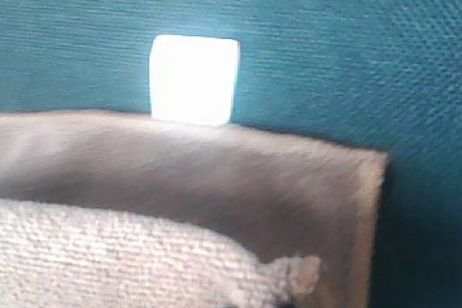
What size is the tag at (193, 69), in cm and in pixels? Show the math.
Real size ≈ 2.6 cm
Edges: (191, 124), (195, 37)
Apparent size = sqrt((195 - 191)^2 + (124 - 37)^2) = 87 px
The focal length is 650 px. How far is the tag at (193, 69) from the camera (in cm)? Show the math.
Depth = focal length * real size / apparent size = 650 * 2.6 / 87 = 19.4 cm
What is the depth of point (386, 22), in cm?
16.9
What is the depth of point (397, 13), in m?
0.17
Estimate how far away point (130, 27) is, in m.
0.21
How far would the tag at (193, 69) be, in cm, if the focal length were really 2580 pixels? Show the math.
Depth = focal length * real size / apparent size = 2580 * 2.6 / 87 = 77.1 cm
